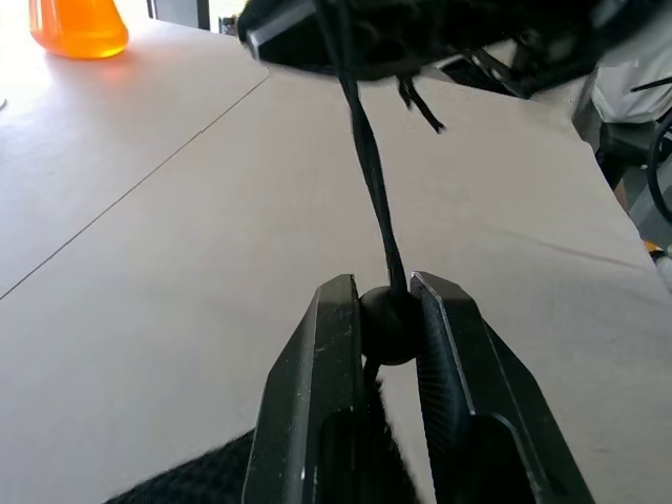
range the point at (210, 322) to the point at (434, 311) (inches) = 6.6
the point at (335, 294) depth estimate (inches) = 3.4
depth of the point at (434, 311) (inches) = 3.1
